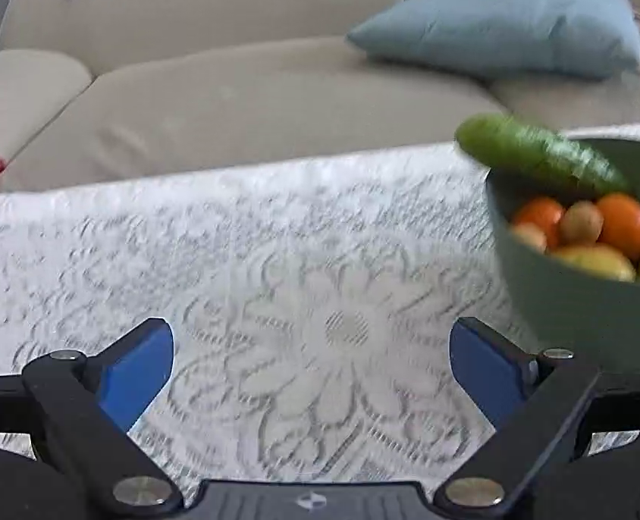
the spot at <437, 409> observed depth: 11.6 in
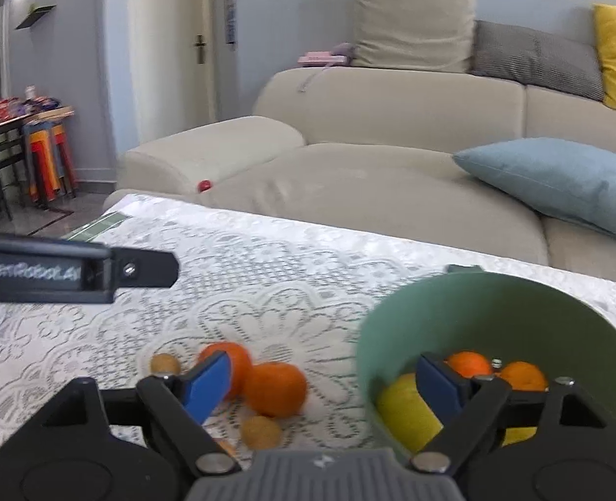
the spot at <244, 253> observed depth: 19.5 in
